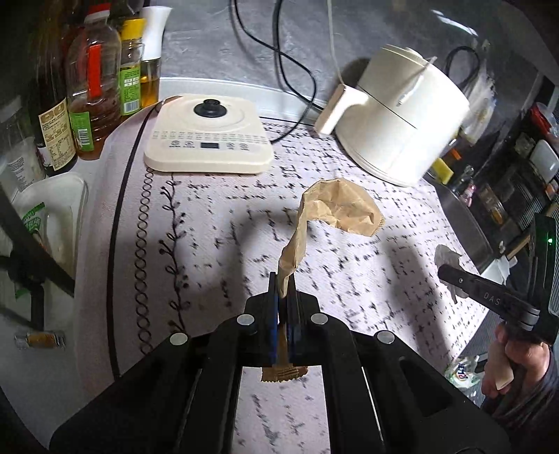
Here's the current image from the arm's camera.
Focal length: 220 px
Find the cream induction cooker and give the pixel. 210,140
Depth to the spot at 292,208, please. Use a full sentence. The spot at 292,208 appears at a camera distance of 10 in.
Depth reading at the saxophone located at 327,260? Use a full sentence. I don't see a saxophone.
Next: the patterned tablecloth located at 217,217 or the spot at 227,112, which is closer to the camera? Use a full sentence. Of the two, the patterned tablecloth located at 217,217 and the spot at 227,112, the one nearest the camera is the patterned tablecloth located at 217,217.
